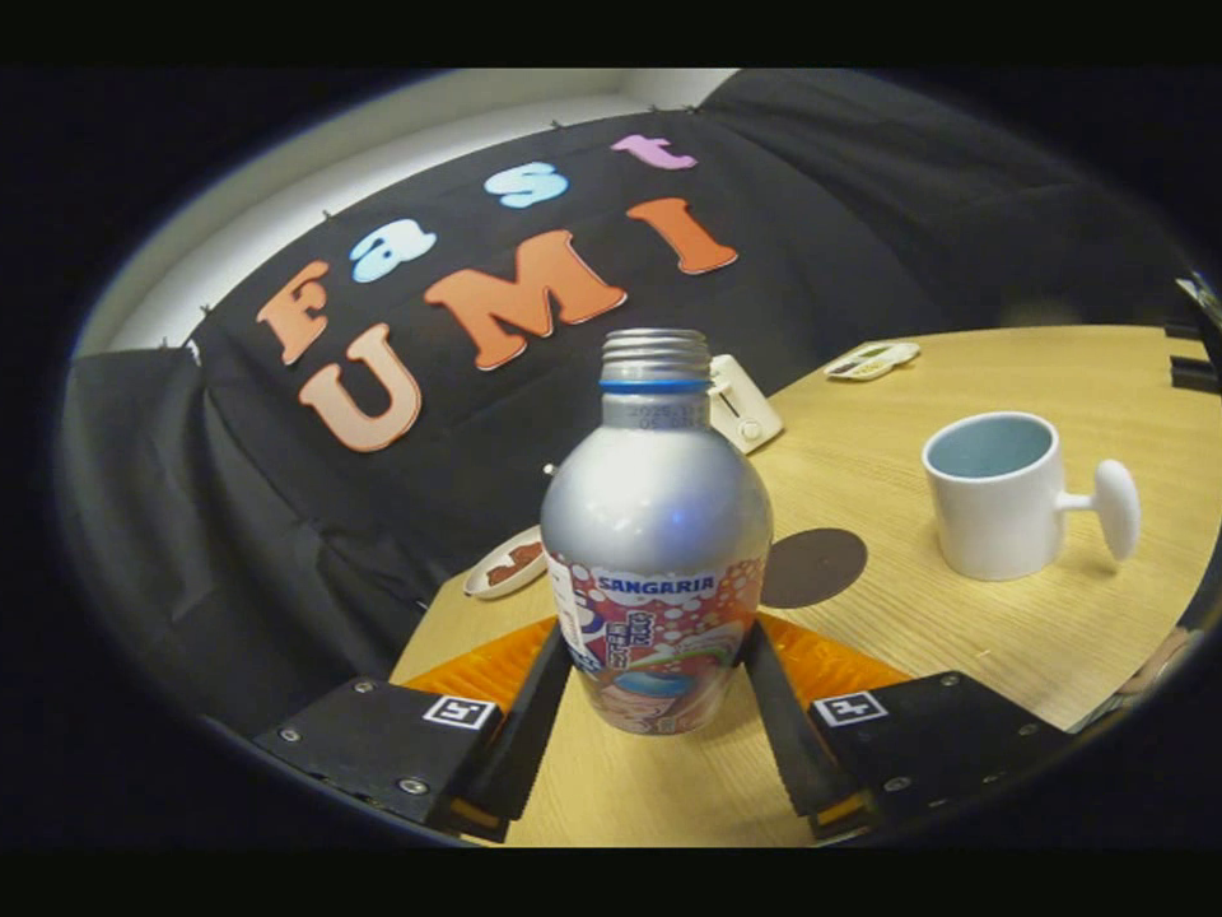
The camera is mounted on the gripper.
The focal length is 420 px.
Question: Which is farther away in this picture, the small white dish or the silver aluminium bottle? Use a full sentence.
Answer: Of the small white dish and the silver aluminium bottle, the one with the larger depth is the small white dish.

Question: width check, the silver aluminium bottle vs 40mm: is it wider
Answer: Yep.

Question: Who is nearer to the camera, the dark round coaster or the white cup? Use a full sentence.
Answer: In this photo, of the dark round coaster and the white cup, the one closer to the camera is the white cup.

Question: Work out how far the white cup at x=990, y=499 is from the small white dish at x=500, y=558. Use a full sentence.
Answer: A string stretched from the white cup to the small white dish would measure 667mm.

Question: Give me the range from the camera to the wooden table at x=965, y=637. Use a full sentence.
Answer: From where the picture was taken, the wooden table is about 139mm away.

